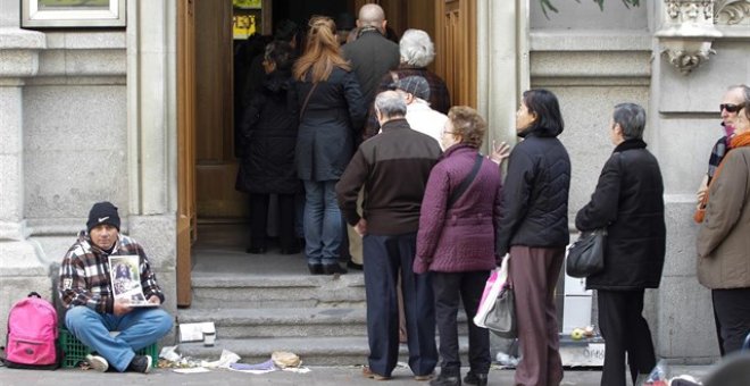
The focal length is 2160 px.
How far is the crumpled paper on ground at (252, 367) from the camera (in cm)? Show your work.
Endpoints: (228, 368), (275, 364)
Real span ~ 30.3 cm
Apparent span = sqrt((275 - 228)**2 + (368 - 364)**2) = 47 px
Distance from the camera = focal length * real span / apparent span = 2160 * 30.3 / 47 = 1392.5 cm
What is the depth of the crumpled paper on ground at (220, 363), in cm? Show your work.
Endpoints: (201, 364), (241, 357)
Real span ~ 26.5 cm
Apparent span = sqrt((241 - 201)**2 + (364 - 357)**2) = 41 px
Distance from the camera = focal length * real span / apparent span = 2160 * 26.5 / 41 = 1396.1 cm
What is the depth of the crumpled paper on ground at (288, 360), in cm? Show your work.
Endpoints: (271, 359), (301, 359)
Real span ~ 19.6 cm
Apparent span = 301 - 271 = 30 px
Distance from the camera = focal length * real span / apparent span = 2160 * 19.6 / 30 = 1411.2 cm
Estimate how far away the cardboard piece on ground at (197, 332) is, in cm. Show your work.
Endpoints: (178, 333), (216, 330)
Real span ~ 24.9 cm
Apparent span = sqrt((216 - 178)**2 + (333 - 330)**2) = 38 px
Distance from the camera = focal length * real span / apparent span = 2160 * 24.9 / 38 = 1415.4 cm
